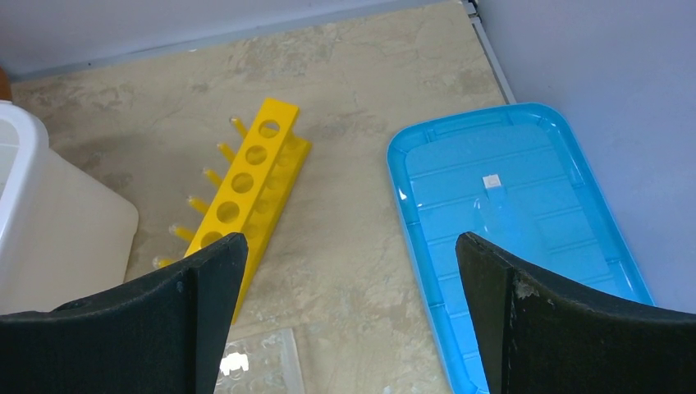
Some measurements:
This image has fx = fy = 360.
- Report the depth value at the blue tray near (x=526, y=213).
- 0.419 m
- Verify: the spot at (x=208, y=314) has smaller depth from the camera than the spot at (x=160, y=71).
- yes
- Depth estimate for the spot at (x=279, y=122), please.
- 0.367 m
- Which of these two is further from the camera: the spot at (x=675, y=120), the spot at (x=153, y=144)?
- the spot at (x=153, y=144)
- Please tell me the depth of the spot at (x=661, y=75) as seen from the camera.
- 0.316 m
